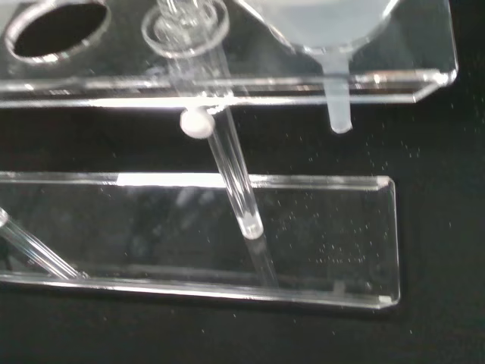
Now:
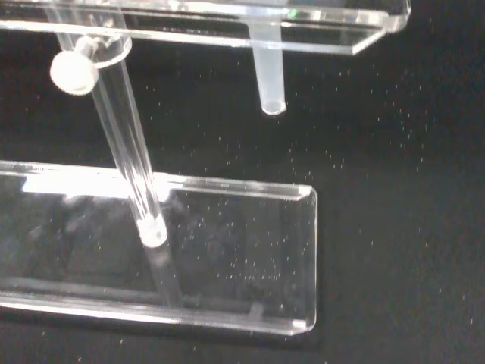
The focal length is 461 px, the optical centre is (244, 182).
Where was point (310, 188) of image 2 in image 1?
[387, 178]
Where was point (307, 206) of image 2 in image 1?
[386, 195]
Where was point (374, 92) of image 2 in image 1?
hidden
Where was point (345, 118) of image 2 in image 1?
[419, 108]
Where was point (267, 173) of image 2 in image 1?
[347, 166]
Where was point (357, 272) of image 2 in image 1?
[436, 252]
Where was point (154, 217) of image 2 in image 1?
[252, 214]
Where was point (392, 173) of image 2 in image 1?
[468, 157]
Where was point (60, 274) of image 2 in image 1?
[180, 263]
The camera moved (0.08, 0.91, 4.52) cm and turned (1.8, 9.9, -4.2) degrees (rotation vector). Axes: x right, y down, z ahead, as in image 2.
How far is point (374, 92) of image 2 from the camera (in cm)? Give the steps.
In image 1: hidden, so can't triangulate
Depth by eye ≈ 37.6 cm
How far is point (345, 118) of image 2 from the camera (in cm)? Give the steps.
In image 1: (419, 108)
Lens distortion: small
Corrected for the turn = (419, 108) rotated by (-1.8, -9.9, 4.2) degrees = (336, 136)
Shift in y = 136 - 118 = 18 px
Pixels from centre = 136 - 182 = -46 px
Depth = (focal length × move down - pixels from centre × move ahead) / shift = (461 × 0.91 - (-46) × 4.52) / 18 = (419.51 - (-207.92)) / 18 = 627.43 / 18 = 34.9 cm
